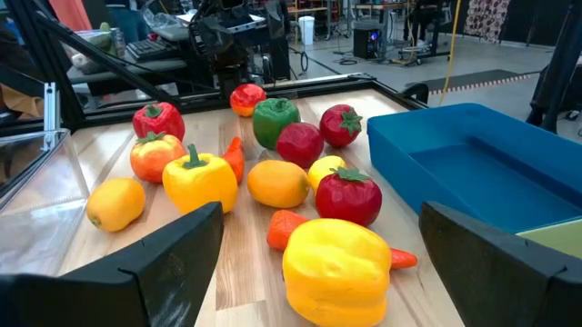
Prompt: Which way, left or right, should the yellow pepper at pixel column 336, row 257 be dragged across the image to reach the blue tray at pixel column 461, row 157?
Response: Right

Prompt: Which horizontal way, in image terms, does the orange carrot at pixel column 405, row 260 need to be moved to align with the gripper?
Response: Left

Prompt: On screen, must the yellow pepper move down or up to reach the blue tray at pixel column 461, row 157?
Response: Up

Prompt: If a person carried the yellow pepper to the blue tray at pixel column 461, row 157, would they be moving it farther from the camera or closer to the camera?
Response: Farther

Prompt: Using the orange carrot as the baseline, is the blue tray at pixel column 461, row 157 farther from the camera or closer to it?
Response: Farther

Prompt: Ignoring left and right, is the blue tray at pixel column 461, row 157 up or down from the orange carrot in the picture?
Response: Up

